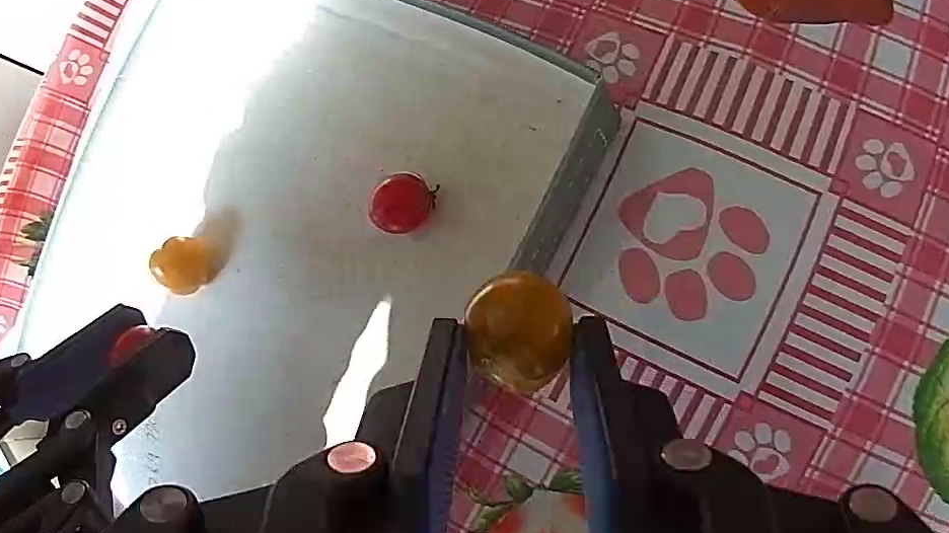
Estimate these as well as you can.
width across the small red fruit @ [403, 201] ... 2 centimeters.
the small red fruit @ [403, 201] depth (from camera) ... 20 centimeters.
